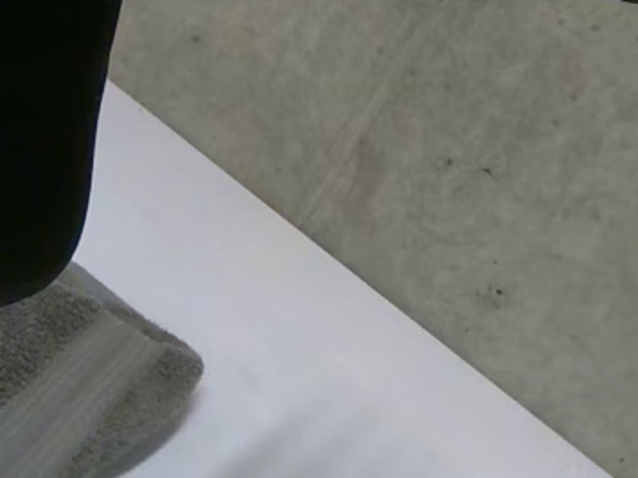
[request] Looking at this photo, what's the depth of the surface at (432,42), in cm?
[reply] 66.6cm
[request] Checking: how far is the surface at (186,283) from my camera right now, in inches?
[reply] 23.3in
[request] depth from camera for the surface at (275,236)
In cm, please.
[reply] 72.3cm
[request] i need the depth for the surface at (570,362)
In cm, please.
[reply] 65.8cm
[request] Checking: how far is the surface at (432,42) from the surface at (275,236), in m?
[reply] 0.246m
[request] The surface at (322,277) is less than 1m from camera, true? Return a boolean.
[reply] true
